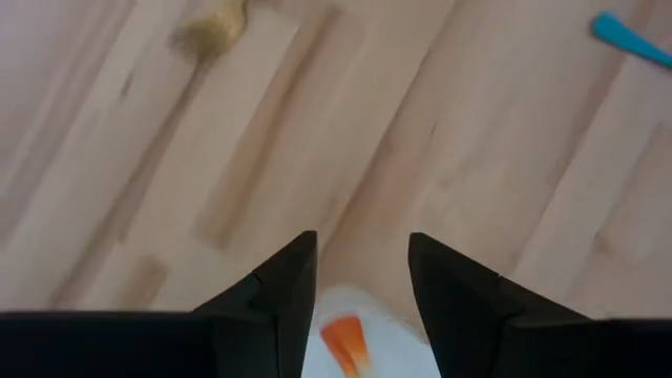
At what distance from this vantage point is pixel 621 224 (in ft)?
0.87

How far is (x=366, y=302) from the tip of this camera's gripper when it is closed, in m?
0.16

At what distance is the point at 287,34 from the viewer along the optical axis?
0.814ft

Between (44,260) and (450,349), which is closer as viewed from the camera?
(450,349)

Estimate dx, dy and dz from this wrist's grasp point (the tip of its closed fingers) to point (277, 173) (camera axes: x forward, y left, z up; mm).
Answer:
(140, 54, 33)

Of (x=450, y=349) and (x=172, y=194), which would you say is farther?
(x=172, y=194)

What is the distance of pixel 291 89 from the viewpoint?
0.817ft

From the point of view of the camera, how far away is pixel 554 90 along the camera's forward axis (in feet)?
0.85

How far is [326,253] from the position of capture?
0.25 meters

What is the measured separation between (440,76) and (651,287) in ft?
0.78

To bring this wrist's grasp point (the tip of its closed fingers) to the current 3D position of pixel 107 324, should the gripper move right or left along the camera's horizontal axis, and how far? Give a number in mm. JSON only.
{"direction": "left", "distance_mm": 34}

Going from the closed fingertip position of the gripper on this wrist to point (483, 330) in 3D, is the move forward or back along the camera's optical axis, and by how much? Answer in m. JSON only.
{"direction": "back", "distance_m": 0.045}

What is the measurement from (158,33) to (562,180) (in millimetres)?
322

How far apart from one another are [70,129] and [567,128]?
37.0cm

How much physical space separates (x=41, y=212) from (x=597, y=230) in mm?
417

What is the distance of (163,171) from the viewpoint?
0.24m

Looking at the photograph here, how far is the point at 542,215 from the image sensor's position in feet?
0.86

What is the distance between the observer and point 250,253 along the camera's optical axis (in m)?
0.25

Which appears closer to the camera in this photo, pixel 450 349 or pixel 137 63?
pixel 450 349

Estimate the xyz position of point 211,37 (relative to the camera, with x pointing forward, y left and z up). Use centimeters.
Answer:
(24.5, 9.2, 11.2)

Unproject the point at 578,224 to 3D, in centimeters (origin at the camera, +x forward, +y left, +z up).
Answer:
(26.3, -18.7, -2.5)

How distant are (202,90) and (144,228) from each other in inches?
4.27

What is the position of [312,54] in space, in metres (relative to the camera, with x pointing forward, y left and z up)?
(0.249, 0.019, 0.102)

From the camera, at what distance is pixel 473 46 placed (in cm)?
25.6

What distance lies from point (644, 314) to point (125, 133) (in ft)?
1.38
